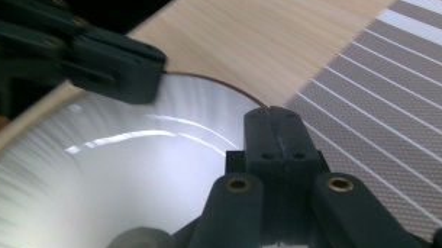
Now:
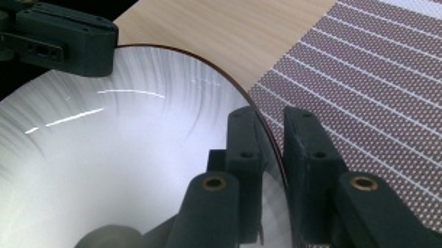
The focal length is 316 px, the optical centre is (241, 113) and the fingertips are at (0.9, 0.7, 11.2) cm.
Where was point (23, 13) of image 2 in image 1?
[79, 41]
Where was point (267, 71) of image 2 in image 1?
[293, 94]
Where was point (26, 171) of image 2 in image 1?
[63, 186]
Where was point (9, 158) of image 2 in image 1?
[49, 173]
